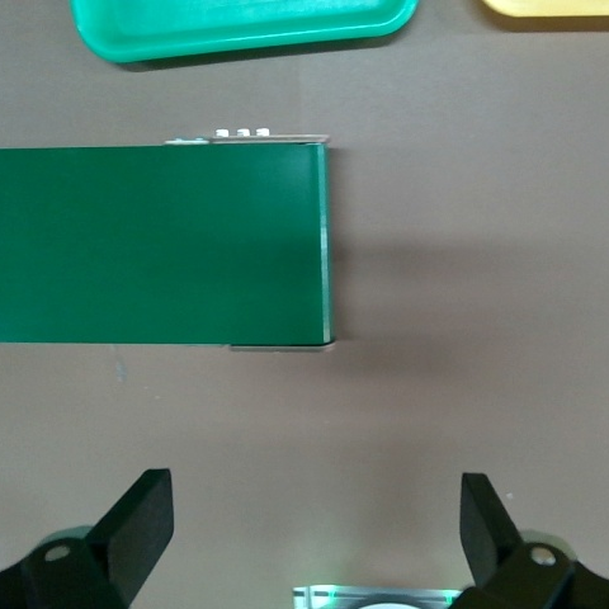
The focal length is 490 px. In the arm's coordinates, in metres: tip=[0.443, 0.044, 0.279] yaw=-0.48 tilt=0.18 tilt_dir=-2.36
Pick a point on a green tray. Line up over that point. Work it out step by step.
Green tray: pixel (123, 31)
Where the gripper would land: (355, 282)
Error right in the image ~ -0.177 m
Error up in the image ~ 0.203 m
Image right, in the arm's axes = (cos(yaw), sin(yaw)) = (cos(-0.48), sin(-0.48)) = (0.887, -0.462)
Image up, in the arm's axes = (-sin(yaw), cos(yaw)) = (0.462, 0.887)
Move = error right * image right + error up * image up = -0.177 * (0.887, -0.462) + 0.203 * (0.462, 0.887) = (-0.063, 0.262) m
New position = tip + move = (0.443, 0.044) + (-0.063, 0.262) = (0.380, 0.306) m
Distance to move = sqrt((-0.063)**2 + 0.262**2) = 0.269 m
Lined up before the move (within 0.02 m)? 0.269 >= 0.02, so no
